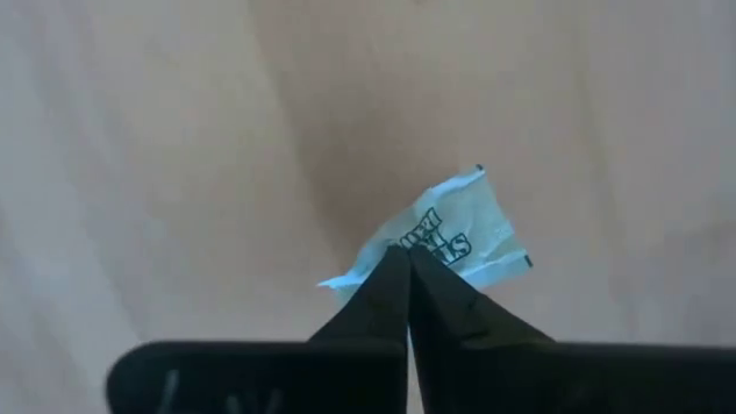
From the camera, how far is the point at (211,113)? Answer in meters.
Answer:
~0.109 m
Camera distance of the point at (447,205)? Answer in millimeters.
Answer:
~122 mm
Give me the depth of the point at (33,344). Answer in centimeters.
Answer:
~11.6 cm
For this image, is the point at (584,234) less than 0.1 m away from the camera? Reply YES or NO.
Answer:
NO
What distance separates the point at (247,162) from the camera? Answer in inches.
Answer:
~4.4 in
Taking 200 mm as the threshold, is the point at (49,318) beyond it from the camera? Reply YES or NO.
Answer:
NO
